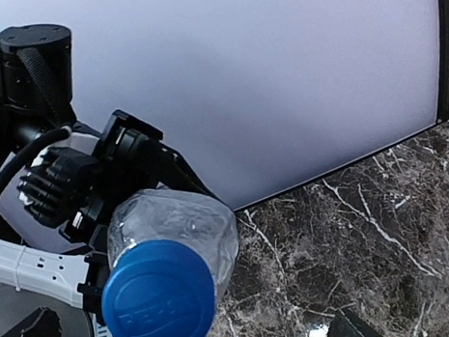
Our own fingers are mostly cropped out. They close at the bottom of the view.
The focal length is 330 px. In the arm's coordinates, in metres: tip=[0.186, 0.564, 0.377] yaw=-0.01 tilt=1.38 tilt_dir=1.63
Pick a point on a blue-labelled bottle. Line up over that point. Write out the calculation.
Blue-labelled bottle: pixel (177, 289)
Spot straight below the gripper: (194, 331)
Error right in the image ≈ 0.005 m, ignoring height (the point only appears left of the landing spot because of the viewpoint)
Error up in the image ≈ -0.001 m
Image right, in the arm's axes = (cos(yaw), sin(yaw)) = (cos(-0.01), sin(-0.01)) = (1.000, -0.010)
Image up, in the arm's axes = (-sin(yaw), cos(yaw)) = (0.010, 1.000)
Move = error right · image right + error up · image up = 0.005 · (1.000, -0.010) + (-0.001) · (0.010, 1.000) = (0.005, -0.001) m
New position = tip + move = (0.186, 0.564) + (0.005, -0.001) = (0.191, 0.563) m
Length of the move = √(0.005² + (-0.001)²) = 0.005 m
Lined up before moving (within 0.02 m)? 0.005 < 0.02, so yes
